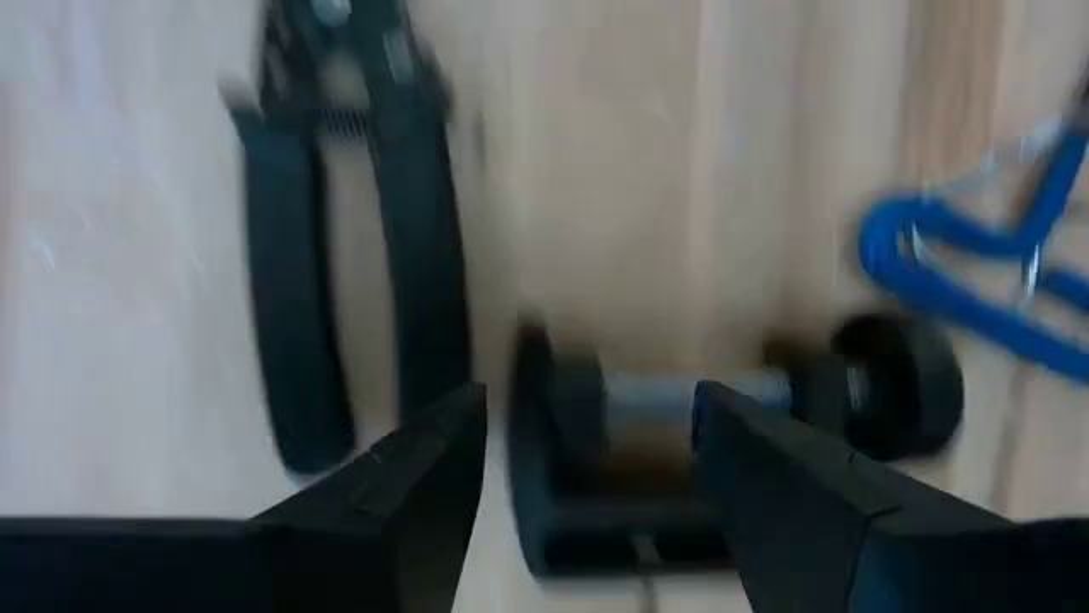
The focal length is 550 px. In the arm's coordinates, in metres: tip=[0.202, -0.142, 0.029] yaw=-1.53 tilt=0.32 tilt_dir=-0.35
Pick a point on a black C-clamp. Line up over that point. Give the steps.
Black C-clamp: pixel (581, 406)
Spot straight below the gripper: (584, 392)
Gap right in the picture ≈ -0.001 m
Gap up in the picture ≈ -0.003 m
Picture right, in the arm's axes = (cos(yaw), sin(yaw)) = (cos(-1.53), sin(-1.53)) = (0.041, -0.999)
Picture up, in the arm's axes = (-sin(yaw), cos(yaw)) = (0.999, 0.041)
Move = gap right × picture right + gap up × picture up = -0.001 × (0.041, -0.999) + (-0.003) × (0.999, 0.041) = (-0.003, 0.001) m
Goal = tip + move = (0.202, -0.142) + (-0.003, 0.001) = (0.199, -0.141) m
Distance to move = √((-0.003)² + 0.001²) = 0.003 m
Lined up to begin with (within 0.02 m)? 0.003 < 0.02, so yes
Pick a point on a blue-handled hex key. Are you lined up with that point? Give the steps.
Blue-handled hex key: pixel (960, 302)
Spot straight below the gripper: (584, 392)
Gap right in the picture ≈ 0.113 m
Gap up in the picture ≈ 0.018 m
Picture right, in the arm's axes = (cos(yaw), sin(yaw)) = (cos(-1.53), sin(-1.53)) = (0.041, -0.999)
Picture up, in the arm's axes = (-sin(yaw), cos(yaw)) = (0.999, 0.041)
Move = gap right × picture right + gap up × picture up = 0.113 × (0.041, -0.999) + 0.018 × (0.999, 0.041) = (0.023, -0.112) m
Goal = tip + move = (0.202, -0.142) + (0.023, -0.112) = (0.225, -0.254) m
Distance to move = √(0.023² + (-0.112)²) = 0.114 m
Lined up (within 0.02 m)? 0.114 ≥ 0.02, so no
